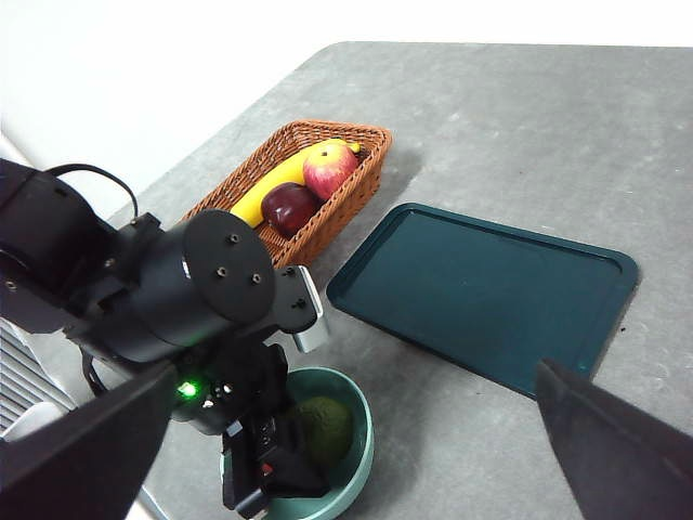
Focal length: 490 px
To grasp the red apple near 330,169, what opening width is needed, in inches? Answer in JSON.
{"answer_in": 2.8}
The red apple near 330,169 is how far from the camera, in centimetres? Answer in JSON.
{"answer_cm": 57.2}
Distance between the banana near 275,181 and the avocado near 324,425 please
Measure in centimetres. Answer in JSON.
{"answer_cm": 34.3}
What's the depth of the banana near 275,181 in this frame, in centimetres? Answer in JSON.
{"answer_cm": 61.6}
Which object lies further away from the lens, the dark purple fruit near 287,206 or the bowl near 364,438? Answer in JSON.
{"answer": "dark purple fruit"}
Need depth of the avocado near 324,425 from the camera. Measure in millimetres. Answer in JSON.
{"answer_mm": 367}
